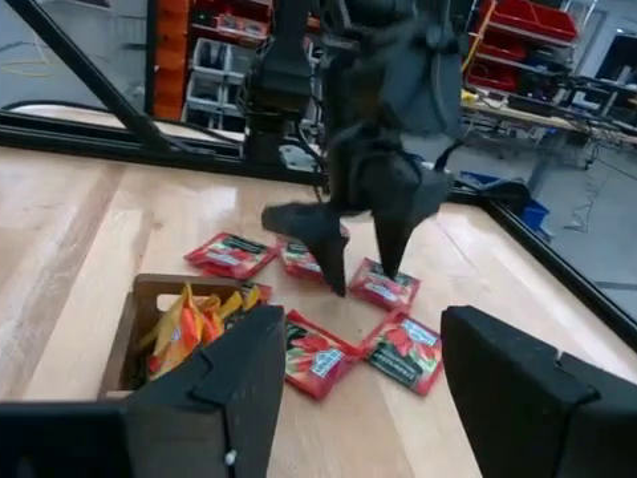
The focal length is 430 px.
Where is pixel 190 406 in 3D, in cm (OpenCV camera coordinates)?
(-1.7, 2.2, 5.6)

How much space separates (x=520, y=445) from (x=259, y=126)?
0.558m

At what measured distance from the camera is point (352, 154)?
1.161 feet

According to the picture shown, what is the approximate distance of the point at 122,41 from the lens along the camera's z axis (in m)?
2.498

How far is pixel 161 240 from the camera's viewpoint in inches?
16.74

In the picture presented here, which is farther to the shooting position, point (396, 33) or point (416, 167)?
point (416, 167)

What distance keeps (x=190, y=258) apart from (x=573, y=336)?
39.6 centimetres

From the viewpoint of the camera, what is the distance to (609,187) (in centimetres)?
420.9

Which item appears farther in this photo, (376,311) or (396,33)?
(376,311)

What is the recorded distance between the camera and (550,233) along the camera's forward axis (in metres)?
2.983

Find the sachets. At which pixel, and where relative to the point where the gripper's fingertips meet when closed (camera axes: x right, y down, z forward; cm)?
(373, 347), offset (3.4, 7.1, 24.7)

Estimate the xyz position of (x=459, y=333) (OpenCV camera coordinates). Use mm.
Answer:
(30, 20, 92)

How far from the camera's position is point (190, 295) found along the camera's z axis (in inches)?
10.06

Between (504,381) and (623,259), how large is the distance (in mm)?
3458

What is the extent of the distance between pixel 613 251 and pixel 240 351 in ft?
11.586

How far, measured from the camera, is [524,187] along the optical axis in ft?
2.332

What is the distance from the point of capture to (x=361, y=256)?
19.05 inches
